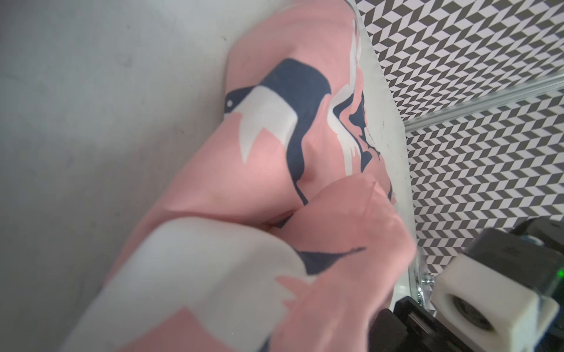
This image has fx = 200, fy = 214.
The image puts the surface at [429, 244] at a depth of 639 millimeters.
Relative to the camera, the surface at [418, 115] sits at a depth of 673 millimeters.
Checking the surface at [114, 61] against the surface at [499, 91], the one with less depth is the surface at [114, 61].
